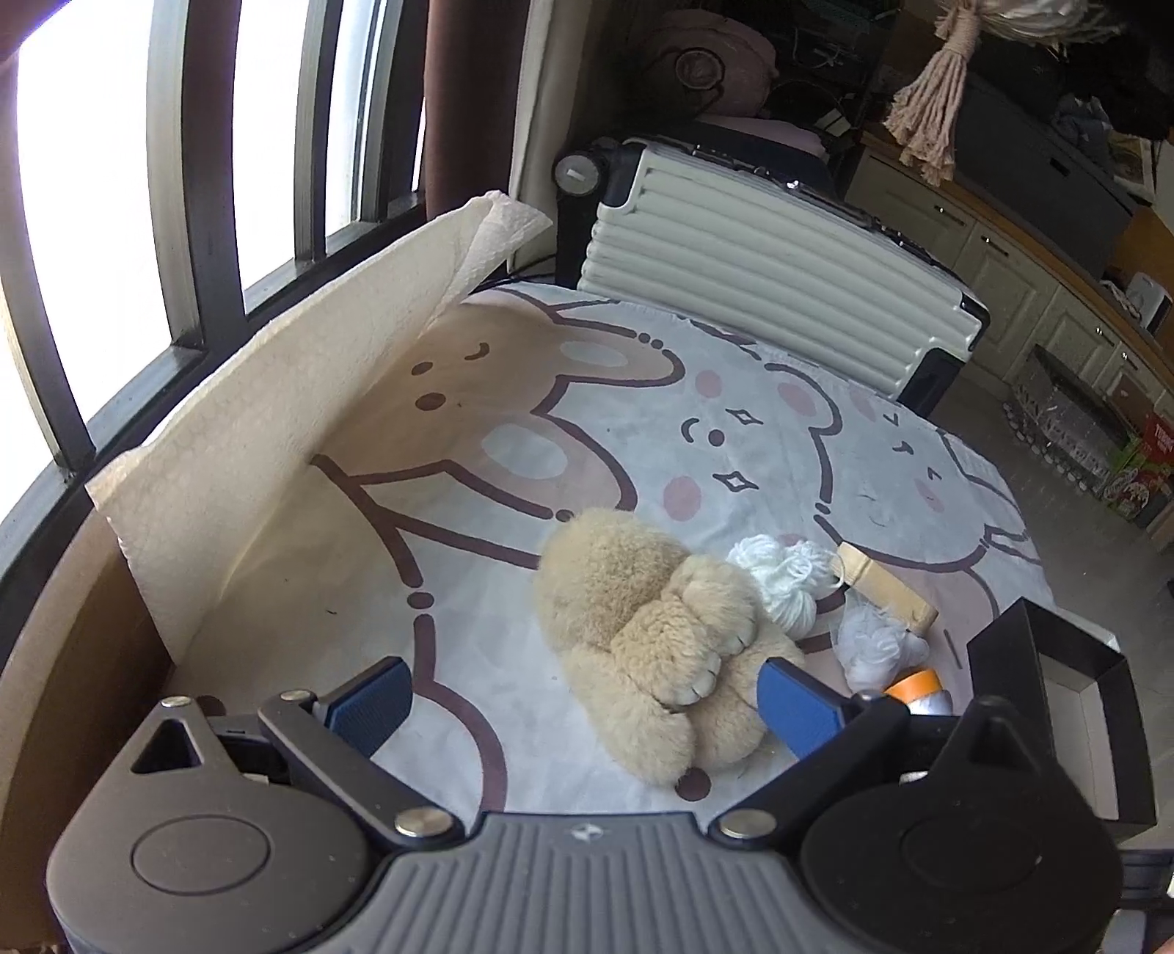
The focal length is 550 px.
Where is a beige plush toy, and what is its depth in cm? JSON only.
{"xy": [662, 637], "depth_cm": 24.1}
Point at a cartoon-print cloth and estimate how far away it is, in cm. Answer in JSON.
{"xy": [544, 402], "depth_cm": 44.0}
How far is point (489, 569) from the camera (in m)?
0.32
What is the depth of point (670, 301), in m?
0.58
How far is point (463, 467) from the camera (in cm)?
37.5
